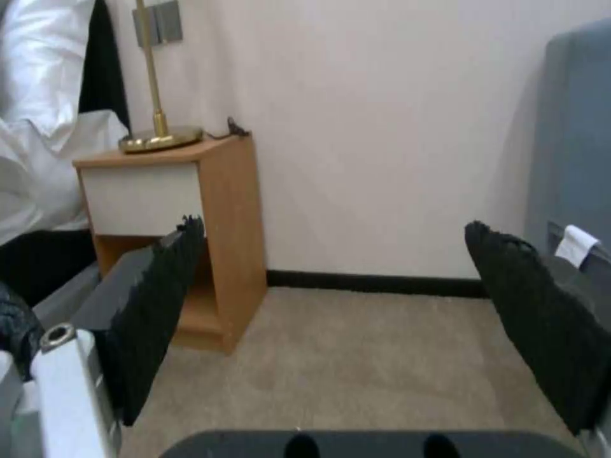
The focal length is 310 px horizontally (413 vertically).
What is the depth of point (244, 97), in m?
1.022
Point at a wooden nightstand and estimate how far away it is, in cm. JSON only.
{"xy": [139, 194], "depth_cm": 80.5}
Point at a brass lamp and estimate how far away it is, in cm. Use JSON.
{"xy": [164, 137], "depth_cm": 83.7}
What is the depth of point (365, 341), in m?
0.878
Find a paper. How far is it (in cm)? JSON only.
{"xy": [576, 245], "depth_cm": 55.2}
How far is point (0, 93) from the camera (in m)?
0.828
